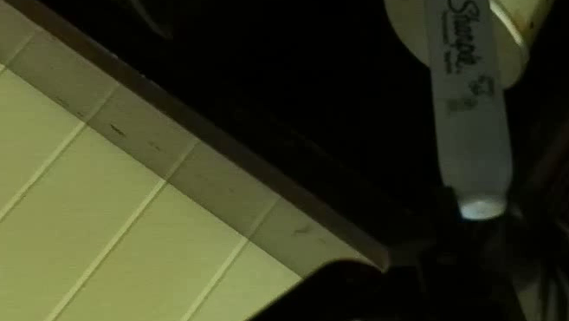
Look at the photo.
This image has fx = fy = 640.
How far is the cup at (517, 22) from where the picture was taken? 290 millimetres.
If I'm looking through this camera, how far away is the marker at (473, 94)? 167 millimetres.
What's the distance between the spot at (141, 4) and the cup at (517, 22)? 169 millimetres.
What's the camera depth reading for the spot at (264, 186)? 245 millimetres.
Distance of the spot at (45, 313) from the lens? 467 millimetres.
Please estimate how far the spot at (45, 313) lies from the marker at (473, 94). 388 millimetres.
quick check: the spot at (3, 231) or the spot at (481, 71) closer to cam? The spot at (481, 71).
